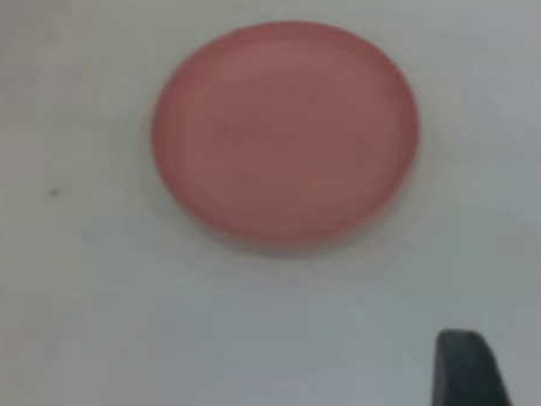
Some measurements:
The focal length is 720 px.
Q1. Depth to point x=321, y=194, please. (Unit: centimeters)
A1. 52.9 centimetres

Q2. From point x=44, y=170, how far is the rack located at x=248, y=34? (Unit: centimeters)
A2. no rack in this image

Q3. Give a pixel on a pink plate, and its distance along the optical axis in centimeters.
A3. x=284, y=131, 56.1 centimetres

